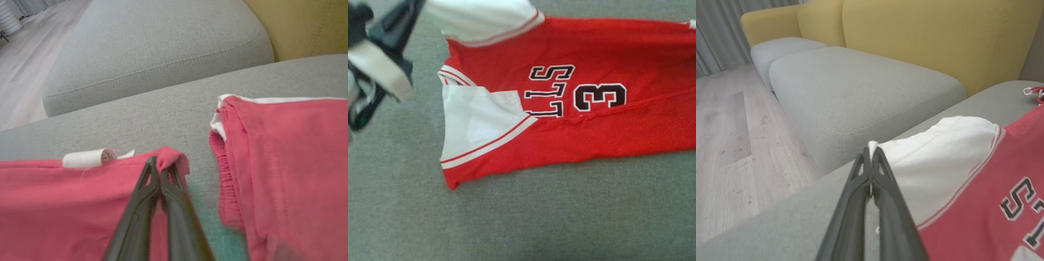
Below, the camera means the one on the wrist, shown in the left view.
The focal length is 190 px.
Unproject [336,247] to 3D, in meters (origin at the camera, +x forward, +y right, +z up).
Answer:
(0.089, 0.080, -0.057)

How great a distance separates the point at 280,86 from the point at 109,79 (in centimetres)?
31.4

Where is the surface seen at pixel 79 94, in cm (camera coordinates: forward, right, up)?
(40.2, -21.2, 8.0)

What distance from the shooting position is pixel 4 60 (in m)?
1.771

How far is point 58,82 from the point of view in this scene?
16.40 inches

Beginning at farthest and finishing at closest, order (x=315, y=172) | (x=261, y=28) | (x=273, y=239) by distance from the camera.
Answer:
(x=261, y=28) > (x=315, y=172) > (x=273, y=239)

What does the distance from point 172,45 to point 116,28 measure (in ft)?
0.604

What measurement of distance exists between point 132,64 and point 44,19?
2.986 m

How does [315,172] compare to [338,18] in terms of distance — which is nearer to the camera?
[315,172]

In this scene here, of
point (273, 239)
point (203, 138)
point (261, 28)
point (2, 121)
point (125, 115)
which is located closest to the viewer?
point (273, 239)

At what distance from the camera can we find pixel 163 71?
380 mm

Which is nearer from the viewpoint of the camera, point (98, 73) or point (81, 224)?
point (81, 224)

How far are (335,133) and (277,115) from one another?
3.8cm

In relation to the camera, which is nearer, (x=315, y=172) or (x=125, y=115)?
(x=315, y=172)

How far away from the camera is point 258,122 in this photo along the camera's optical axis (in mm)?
136

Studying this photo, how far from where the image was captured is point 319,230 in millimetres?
93

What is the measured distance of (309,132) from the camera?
13.3 cm

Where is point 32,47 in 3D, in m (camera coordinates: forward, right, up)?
(1.782, -1.427, 0.849)

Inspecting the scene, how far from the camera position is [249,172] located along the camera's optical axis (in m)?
0.113

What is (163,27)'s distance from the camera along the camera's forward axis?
0.423 metres

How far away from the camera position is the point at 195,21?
1.358 feet

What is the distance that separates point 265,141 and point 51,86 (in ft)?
1.561

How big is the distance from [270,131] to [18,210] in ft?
0.631
